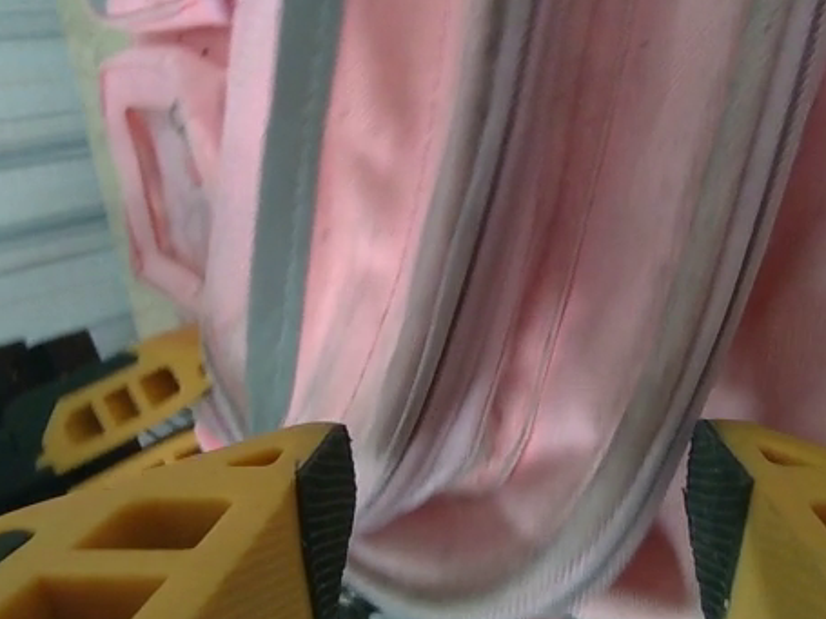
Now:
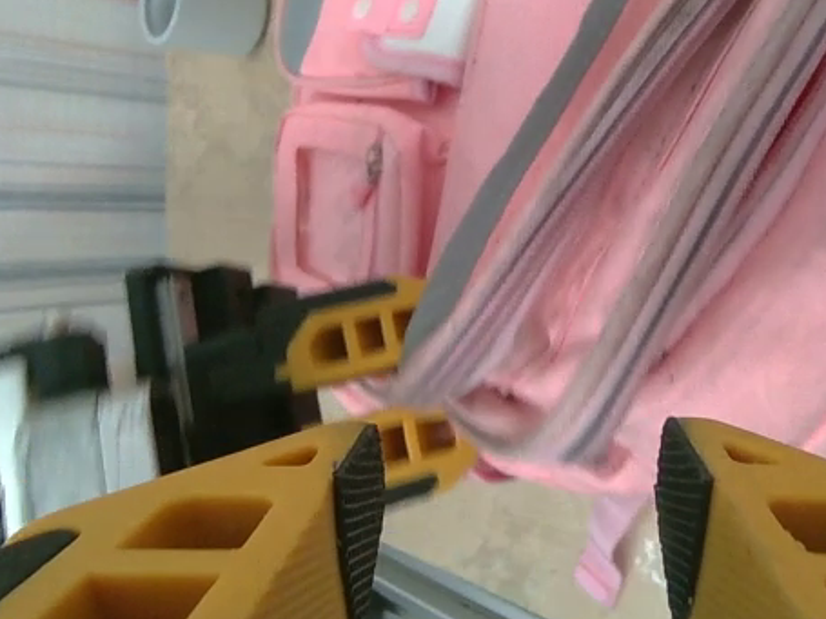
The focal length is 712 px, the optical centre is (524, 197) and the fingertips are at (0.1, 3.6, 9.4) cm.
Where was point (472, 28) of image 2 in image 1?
out of view
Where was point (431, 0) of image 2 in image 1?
out of view
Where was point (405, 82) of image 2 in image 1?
[201, 1]
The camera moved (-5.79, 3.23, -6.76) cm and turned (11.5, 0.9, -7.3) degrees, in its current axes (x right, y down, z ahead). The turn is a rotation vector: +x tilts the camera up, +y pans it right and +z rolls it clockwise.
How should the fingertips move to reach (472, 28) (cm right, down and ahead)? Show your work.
Match in image 1: out of view, so can't triangulate
Estimated depth: about 29.9 cm
Right of the camera = (x - centre x) * depth / focal length = (472 - 524) * 29.9 / 712 = -2.2 cm
Down from the camera = (y - centre y) * depth / focal length = (28 - 197) * 29.9 / 712 = -7.1 cm
From the fingertips = (right, down, depth) - fingertips = (-2.2, -7.1, 29.9) - (0.1, 3.6, 9.4) = (-2.3, -10.7, 20.5) cm
Would closing now pinch that exact spot? no
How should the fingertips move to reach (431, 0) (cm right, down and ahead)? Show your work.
Match in image 1: out of view, so can't triangulate
Estimated depth: about 32.4 cm
Right of the camera = (x - centre x) * depth / focal length = (431 - 524) * 32.4 / 712 = -4.2 cm
Down from the camera = (y - centre y) * depth / focal length = (0 - 197) * 32.4 / 712 = -9.0 cm
From the fingertips = (right, down, depth) - fingertips = (-4.2, -9.0, 32.4) - (0.1, 3.6, 9.4) = (-4.3, -12.6, 23.0) cm
Would closing now pinch that exact spot? no
